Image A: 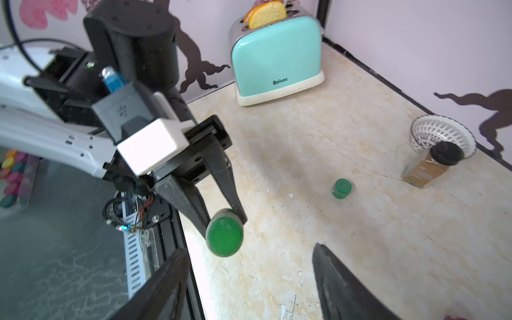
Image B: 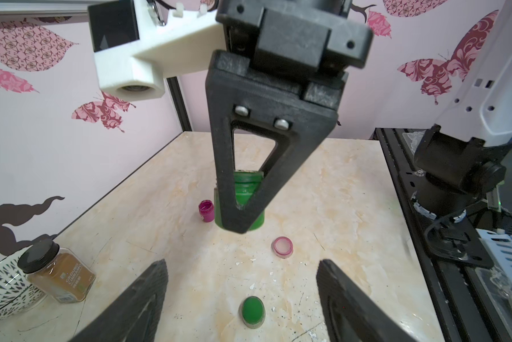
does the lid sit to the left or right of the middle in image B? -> left
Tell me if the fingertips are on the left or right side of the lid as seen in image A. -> left
